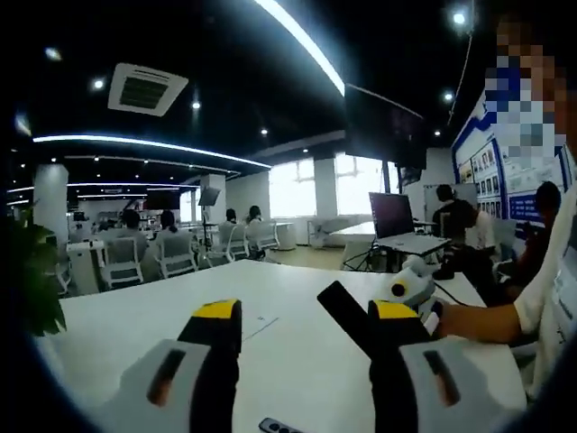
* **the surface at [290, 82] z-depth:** 7.5ft
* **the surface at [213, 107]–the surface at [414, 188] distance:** 14.3ft
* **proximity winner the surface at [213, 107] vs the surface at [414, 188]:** The surface at [213, 107]
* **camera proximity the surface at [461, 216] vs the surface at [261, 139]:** The surface at [461, 216]
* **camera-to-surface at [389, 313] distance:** 0.3ft
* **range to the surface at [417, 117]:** 2.6ft
